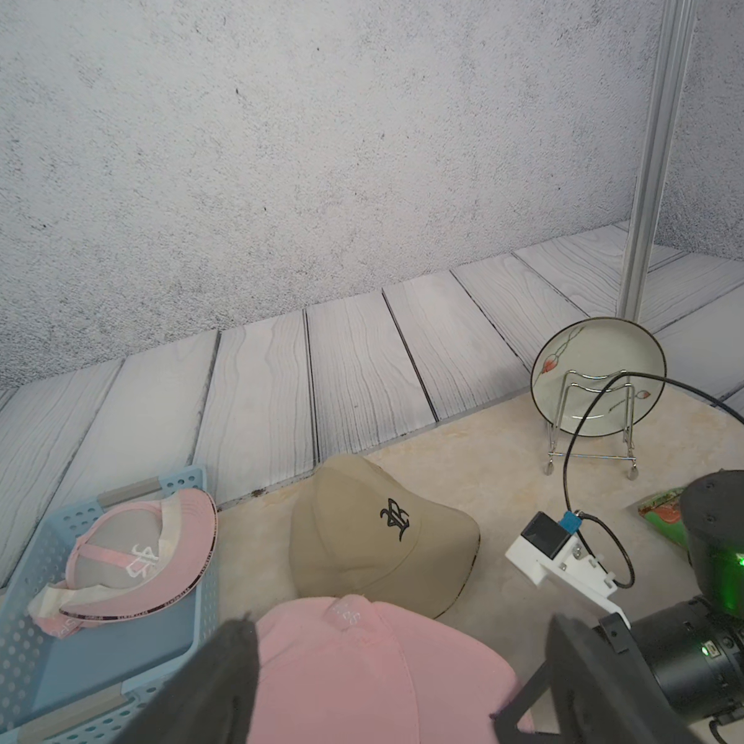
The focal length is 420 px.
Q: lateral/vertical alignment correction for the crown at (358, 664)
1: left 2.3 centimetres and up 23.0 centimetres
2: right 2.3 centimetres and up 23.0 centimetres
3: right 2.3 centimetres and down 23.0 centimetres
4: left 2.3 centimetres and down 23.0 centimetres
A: 4
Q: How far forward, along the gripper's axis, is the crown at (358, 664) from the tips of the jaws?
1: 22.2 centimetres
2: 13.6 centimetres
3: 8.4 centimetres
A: 2
